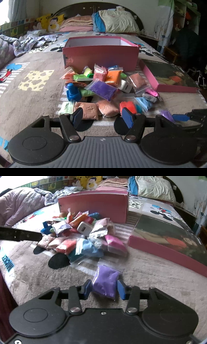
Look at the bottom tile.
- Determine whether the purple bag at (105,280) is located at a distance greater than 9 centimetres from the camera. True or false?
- true
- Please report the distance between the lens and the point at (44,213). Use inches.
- 20.9 inches
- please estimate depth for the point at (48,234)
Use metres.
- 0.268 metres
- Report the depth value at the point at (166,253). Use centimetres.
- 18.7 centimetres
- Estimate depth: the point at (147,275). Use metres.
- 0.170 metres
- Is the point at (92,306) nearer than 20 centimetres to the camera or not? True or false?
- true
